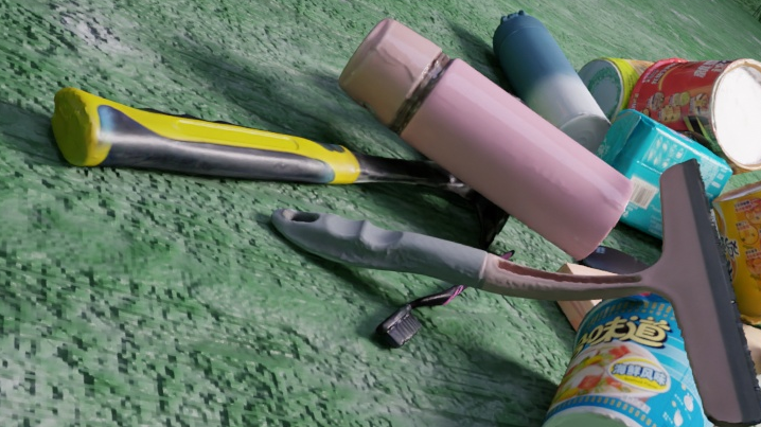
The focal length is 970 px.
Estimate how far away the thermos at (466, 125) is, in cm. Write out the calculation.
Edges: (357, 47), (613, 227)
True size parallel to the image plane ≈ 20.9 cm
Apparent size = √((613 - 357)² + (227 - 47)²) = 313 px
Distance from the camera = focal length · true size / apparent size = 970 · 20.9 / 313 = 64.8 cm
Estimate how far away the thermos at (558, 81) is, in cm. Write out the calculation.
Edges: (502, 17), (594, 153)
True size parallel to the image plane ≈ 16.2 cm
Apparent size = √((594 - 502)² + (153 - 17)²) = 164 px
Distance from the camera = focal length · true size / apparent size = 970 · 16.2 / 164 = 95.8 cm
